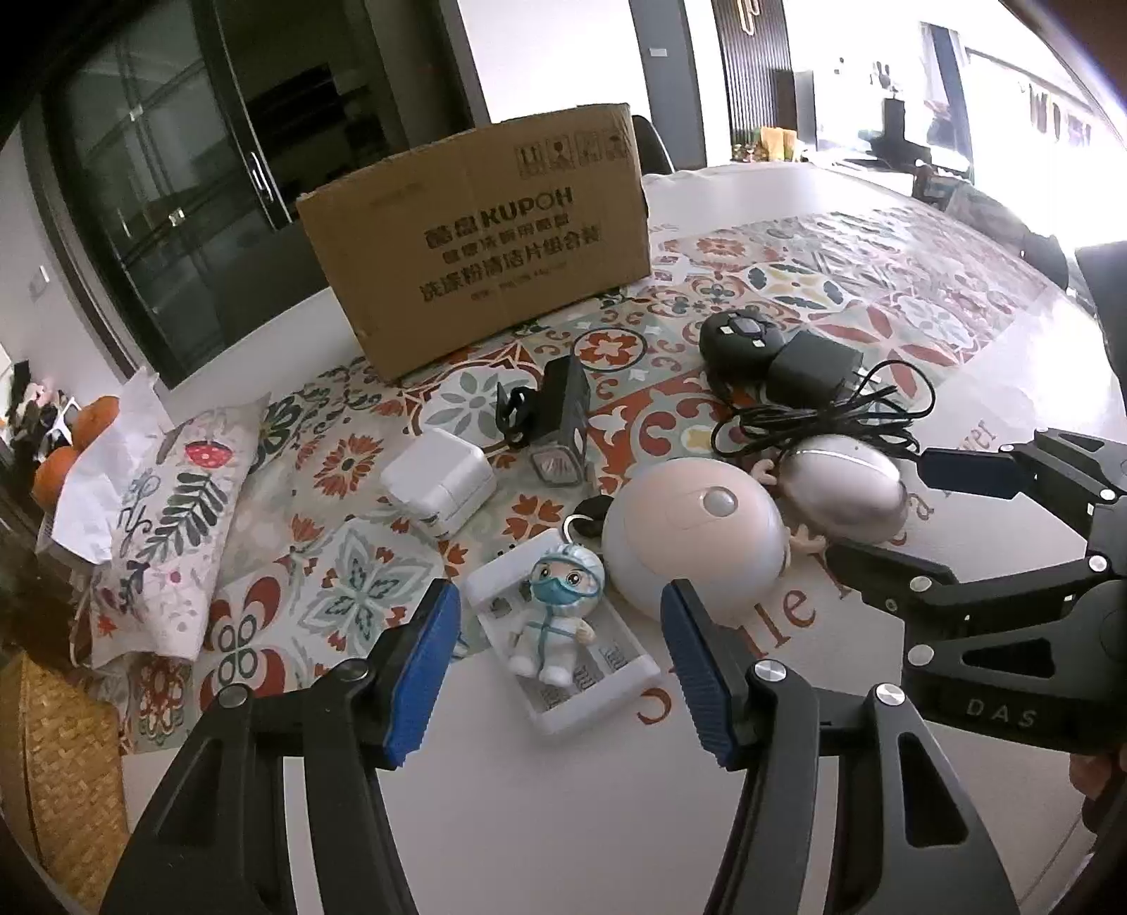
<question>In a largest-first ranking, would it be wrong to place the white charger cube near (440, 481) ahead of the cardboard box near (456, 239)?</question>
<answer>Yes.</answer>
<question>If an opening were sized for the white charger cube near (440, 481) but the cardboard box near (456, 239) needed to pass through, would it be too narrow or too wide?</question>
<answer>Too narrow.</answer>
